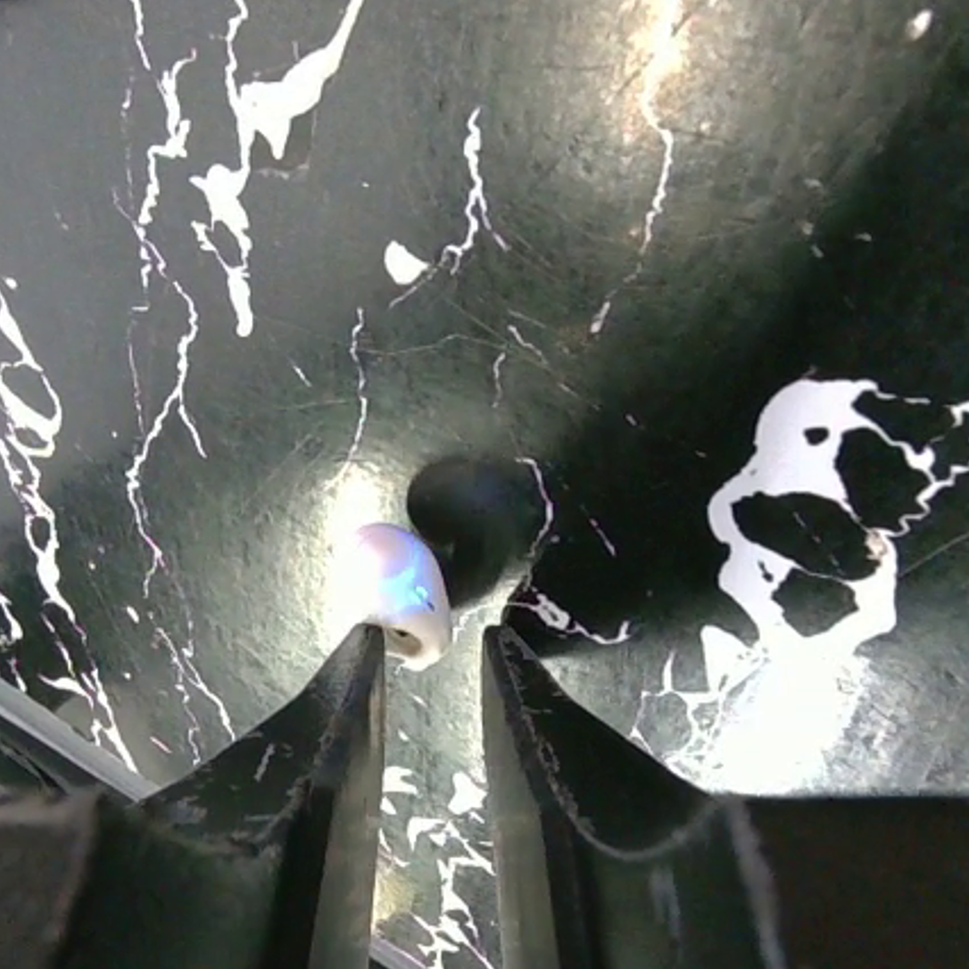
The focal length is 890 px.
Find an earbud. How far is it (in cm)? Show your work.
Pixel: (390, 587)
Edge pixels: (342, 548), (451, 631)
Span in the image = sqrt((451 - 342)**2 + (631 - 548)**2) = 137 px
True span ~ 2.3 cm
Distance = focal length * true span / span in the image = 890 * 2.3 / 137 = 14.9 cm
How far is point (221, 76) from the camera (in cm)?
11.8
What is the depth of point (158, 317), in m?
0.152
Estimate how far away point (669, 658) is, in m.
0.133
